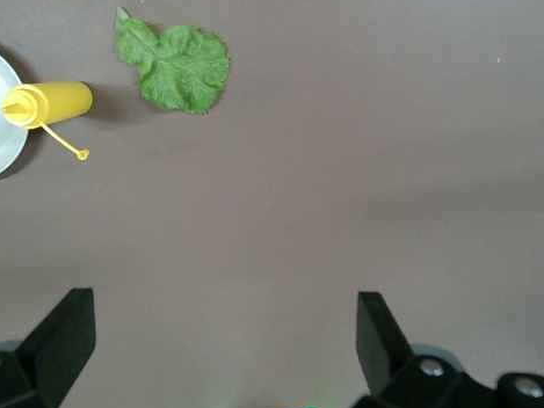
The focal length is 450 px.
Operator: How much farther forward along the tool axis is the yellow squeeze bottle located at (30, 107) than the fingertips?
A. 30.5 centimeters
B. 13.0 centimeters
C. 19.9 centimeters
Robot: A
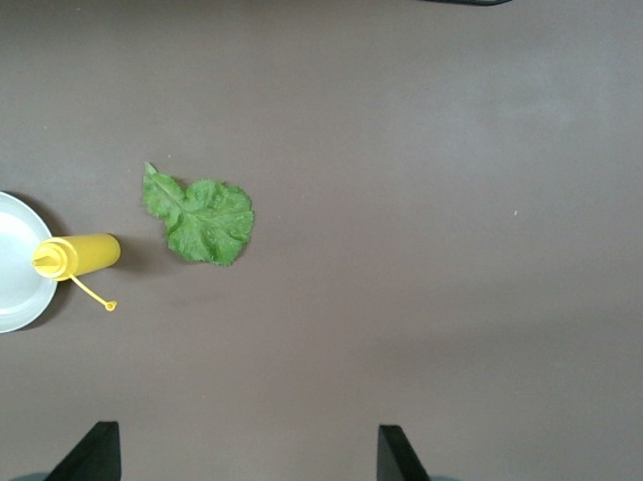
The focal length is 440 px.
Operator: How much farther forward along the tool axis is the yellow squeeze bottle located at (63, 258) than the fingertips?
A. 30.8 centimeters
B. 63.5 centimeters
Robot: A
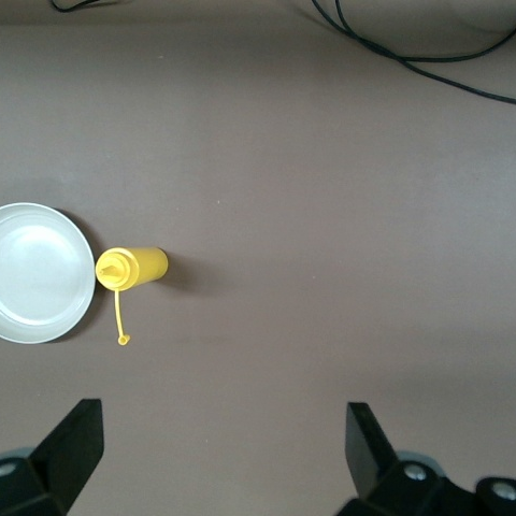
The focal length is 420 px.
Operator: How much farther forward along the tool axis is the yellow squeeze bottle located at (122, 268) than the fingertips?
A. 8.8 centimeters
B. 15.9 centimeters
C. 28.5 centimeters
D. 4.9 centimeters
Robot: C
